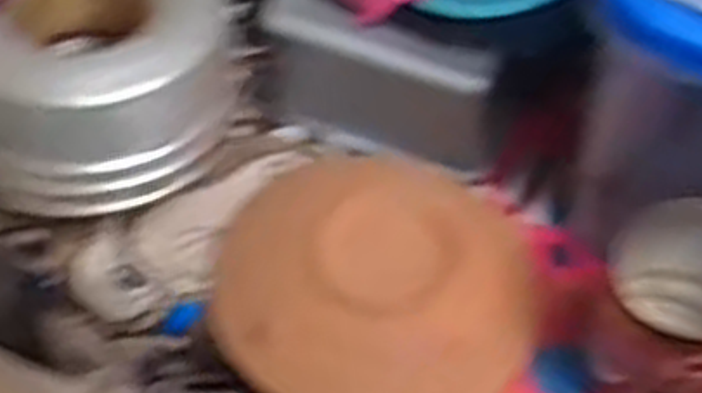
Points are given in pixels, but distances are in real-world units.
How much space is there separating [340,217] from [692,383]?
0.33m

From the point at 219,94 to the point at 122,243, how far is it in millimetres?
173

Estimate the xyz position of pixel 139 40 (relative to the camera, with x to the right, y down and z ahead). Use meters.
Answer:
(-0.189, -0.139, 1.182)

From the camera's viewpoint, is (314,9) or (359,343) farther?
(314,9)

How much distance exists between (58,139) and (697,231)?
0.56 m

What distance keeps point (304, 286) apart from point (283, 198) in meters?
0.09

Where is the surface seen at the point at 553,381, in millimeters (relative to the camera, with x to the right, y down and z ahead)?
(180, 164, 1181)

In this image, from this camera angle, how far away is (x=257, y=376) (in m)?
1.16

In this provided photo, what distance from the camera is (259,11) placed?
129.4cm

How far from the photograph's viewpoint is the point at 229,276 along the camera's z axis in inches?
46.80

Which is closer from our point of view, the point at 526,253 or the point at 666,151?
the point at 666,151

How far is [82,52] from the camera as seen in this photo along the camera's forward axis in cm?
113.3

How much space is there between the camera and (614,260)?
1.26m

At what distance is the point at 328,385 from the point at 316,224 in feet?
0.46

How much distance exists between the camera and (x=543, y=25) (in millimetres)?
1193

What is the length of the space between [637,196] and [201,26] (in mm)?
428

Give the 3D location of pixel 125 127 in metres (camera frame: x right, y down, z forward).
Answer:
(-0.192, -0.059, 1.131)

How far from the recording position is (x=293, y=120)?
53.28 inches

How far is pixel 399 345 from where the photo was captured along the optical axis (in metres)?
1.14

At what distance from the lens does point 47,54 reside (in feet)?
3.72

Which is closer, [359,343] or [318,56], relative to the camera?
[359,343]
